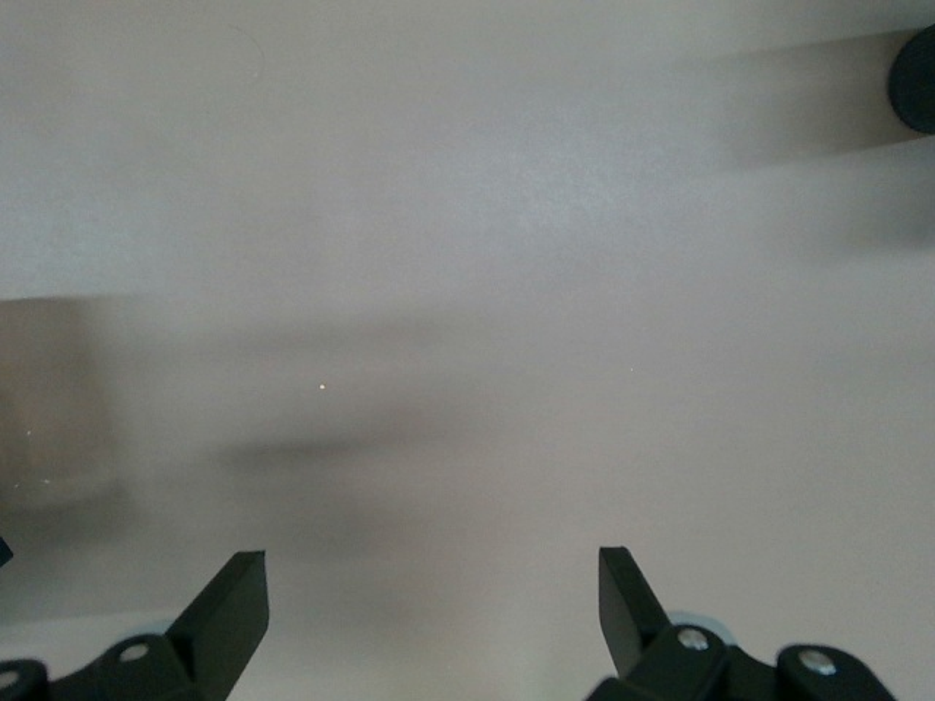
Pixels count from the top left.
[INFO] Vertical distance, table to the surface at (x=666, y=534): 0.0 inches
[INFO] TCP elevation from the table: 15.9 inches
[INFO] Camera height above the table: 21.9 inches
